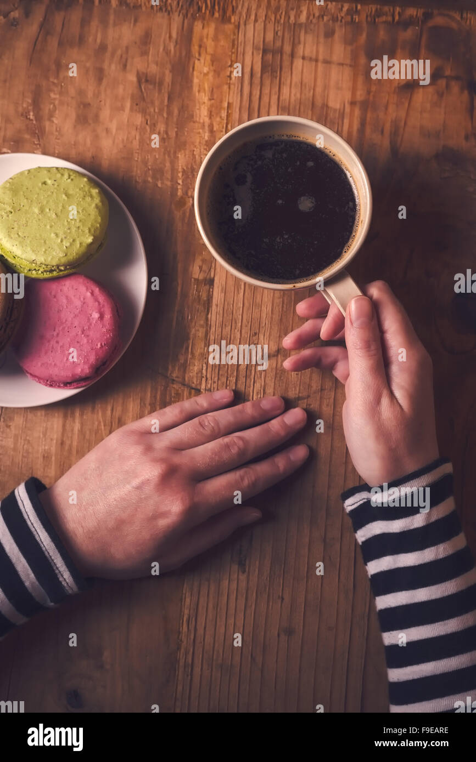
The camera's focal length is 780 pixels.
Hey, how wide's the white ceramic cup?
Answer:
8.7 centimetres.
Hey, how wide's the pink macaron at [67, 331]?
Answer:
6.2 centimetres.
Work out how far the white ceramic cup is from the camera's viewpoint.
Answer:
39.7 centimetres.
